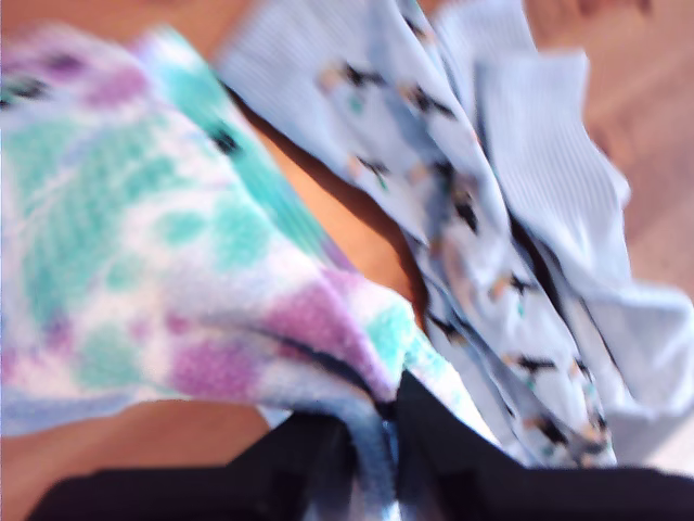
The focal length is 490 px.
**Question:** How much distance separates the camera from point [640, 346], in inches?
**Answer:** 10.3 in

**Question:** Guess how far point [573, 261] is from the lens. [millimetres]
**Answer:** 258 mm

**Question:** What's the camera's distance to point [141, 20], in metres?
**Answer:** 0.198 m

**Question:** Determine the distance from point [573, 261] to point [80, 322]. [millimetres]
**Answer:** 227 mm

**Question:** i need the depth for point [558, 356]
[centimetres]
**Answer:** 25.4 cm

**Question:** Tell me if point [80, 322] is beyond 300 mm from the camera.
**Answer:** no

